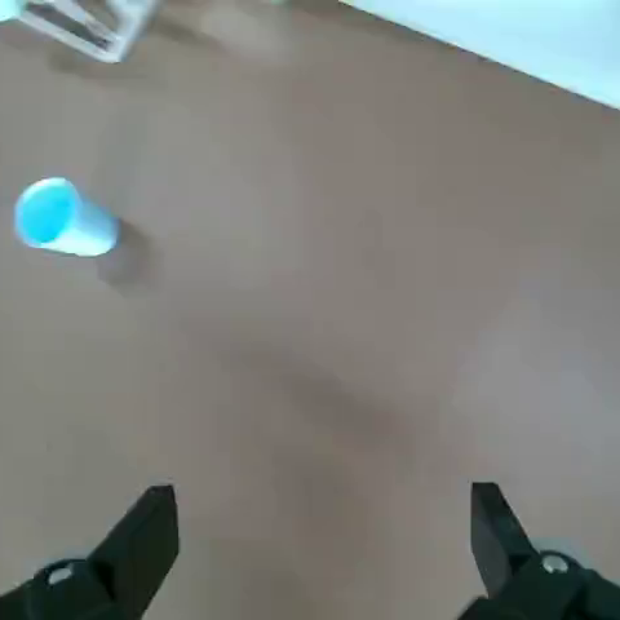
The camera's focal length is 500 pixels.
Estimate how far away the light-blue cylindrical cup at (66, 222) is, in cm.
56.0
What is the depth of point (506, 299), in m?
0.505
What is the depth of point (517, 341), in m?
0.496
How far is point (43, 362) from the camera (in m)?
0.601
